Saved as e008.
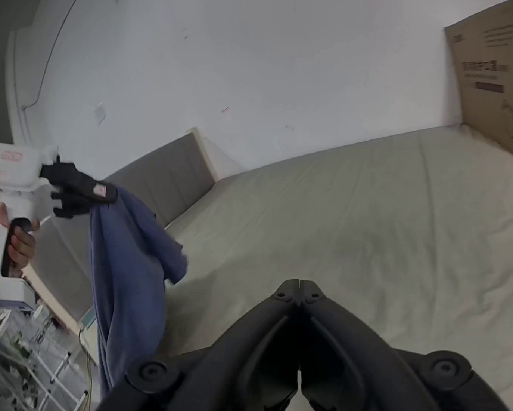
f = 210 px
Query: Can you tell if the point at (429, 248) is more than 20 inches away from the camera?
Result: No
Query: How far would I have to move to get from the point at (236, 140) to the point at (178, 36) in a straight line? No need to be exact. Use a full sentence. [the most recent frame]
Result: Measured point to point, the point at (236, 140) and the point at (178, 36) are 31 inches apart.
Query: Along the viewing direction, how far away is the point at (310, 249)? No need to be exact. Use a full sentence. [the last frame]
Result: The image puts the point at (310, 249) at a depth of 18 inches.
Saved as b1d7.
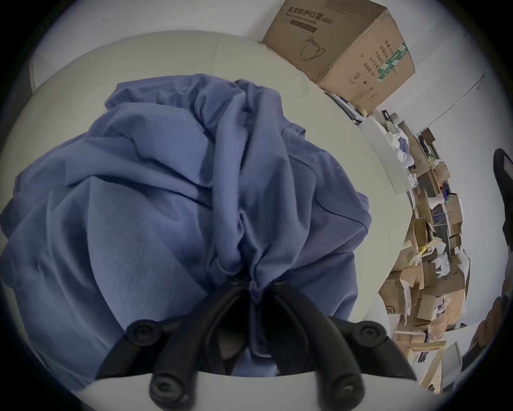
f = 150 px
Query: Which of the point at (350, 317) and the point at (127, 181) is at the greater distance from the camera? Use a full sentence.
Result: Looking at the point at (350, 317) and the point at (127, 181), the one further back is the point at (350, 317).
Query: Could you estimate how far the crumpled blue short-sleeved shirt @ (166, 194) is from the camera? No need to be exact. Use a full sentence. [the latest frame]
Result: From the lens, the crumpled blue short-sleeved shirt @ (166, 194) is about 4 inches away.
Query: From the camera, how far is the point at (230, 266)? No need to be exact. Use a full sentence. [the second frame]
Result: The depth of the point at (230, 266) is 4 inches.
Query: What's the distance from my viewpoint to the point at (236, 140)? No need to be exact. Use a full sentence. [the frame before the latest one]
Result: The point at (236, 140) is at a depth of 49 inches.
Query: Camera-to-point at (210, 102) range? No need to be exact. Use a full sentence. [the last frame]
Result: Along the camera's viewing axis, the point at (210, 102) is 5 inches out.
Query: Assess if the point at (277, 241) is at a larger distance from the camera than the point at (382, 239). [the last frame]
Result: No
